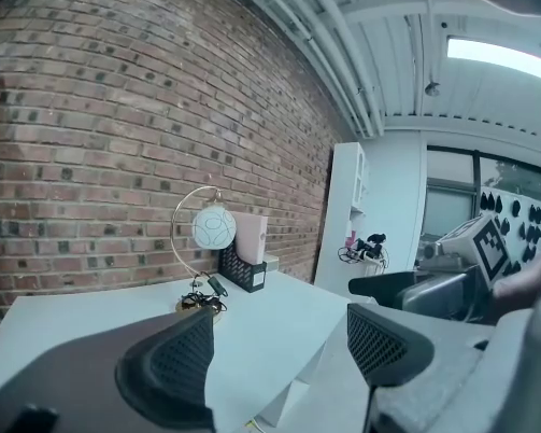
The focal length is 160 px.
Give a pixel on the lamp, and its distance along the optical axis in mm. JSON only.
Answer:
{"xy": [211, 239], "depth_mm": 428}

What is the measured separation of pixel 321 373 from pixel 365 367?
1.314 meters

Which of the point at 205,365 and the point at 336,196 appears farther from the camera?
the point at 336,196

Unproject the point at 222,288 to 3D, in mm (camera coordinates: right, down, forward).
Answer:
(-146, 212, 446)

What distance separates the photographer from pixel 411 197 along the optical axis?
1.905 metres

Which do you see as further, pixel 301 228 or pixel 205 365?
pixel 301 228

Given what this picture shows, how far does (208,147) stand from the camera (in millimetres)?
687

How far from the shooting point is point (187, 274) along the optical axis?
2.219 ft

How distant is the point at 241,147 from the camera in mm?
821

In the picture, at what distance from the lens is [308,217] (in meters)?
1.458

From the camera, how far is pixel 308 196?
1.405m

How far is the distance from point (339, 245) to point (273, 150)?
1069mm

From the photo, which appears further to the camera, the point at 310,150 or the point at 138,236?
the point at 310,150

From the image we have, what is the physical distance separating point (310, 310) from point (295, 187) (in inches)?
35.52

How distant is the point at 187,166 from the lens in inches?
24.93

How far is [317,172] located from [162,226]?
1341mm

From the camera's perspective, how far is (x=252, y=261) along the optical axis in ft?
2.165

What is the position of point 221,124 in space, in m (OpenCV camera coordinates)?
(-0.237, -0.441, 0.714)
